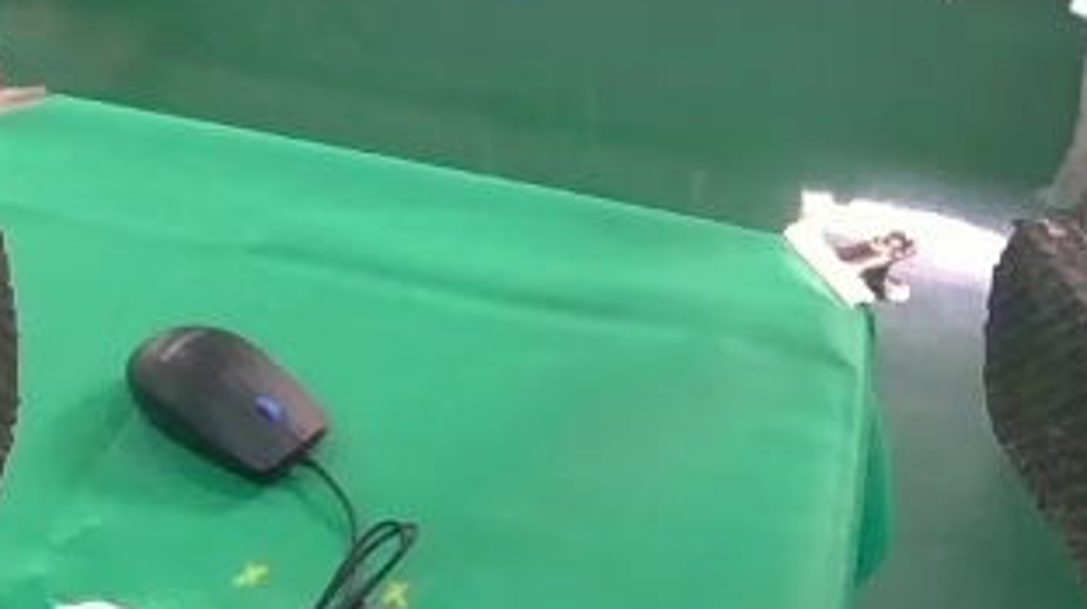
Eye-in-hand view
1. Check the length of the mouse @ column 224, row 401. In inches, please.
~3.8 inches
2. What's the actual width across the mouse @ column 224, row 401? In inches, please.
~2.2 inches
